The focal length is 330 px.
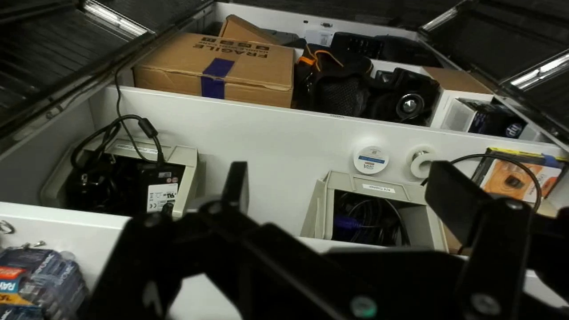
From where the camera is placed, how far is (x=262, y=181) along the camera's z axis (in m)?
0.667

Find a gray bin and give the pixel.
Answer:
[346,182]

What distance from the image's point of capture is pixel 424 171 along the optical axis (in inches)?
25.02

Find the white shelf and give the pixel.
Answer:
(273, 142)

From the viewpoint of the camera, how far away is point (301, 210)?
2.280 feet

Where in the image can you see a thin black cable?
[494,156]
